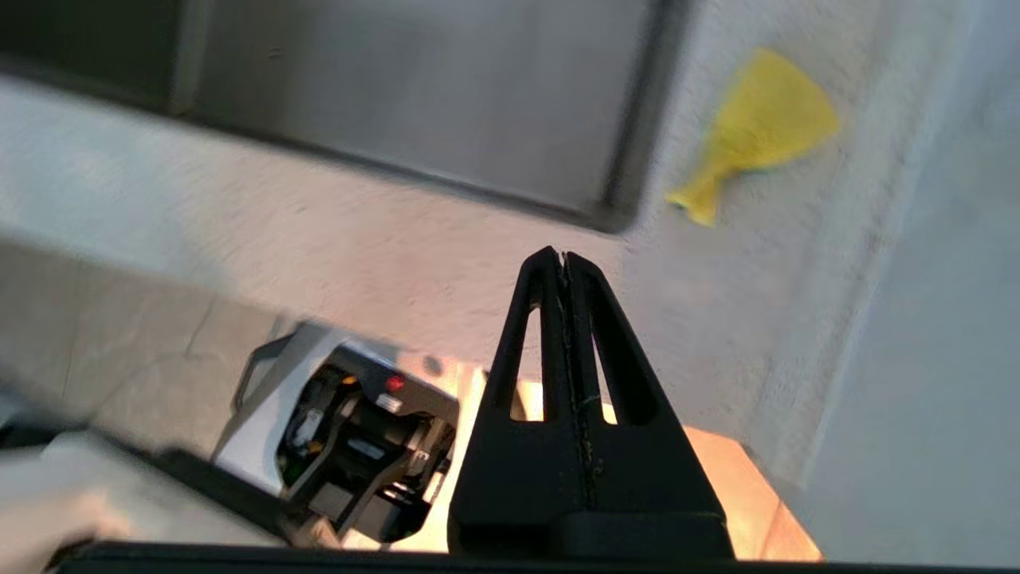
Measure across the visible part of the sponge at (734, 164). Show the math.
True span ≈ 10.3 cm
Opposite edges: (689, 219), (808, 76)
Apparent span = sqrt((808 - 689)^2 + (219 - 76)^2) = 186 px
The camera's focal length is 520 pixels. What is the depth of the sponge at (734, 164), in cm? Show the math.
Depth = focal length * true span / apparent span = 520 * 10.3 / 186 = 28.8 cm
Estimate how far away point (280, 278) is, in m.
0.339
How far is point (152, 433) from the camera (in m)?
1.346
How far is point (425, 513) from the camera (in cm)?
107.1
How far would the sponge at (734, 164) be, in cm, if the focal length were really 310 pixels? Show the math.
Depth = focal length * true span / apparent span = 310 * 10.3 / 186 = 17.2 cm
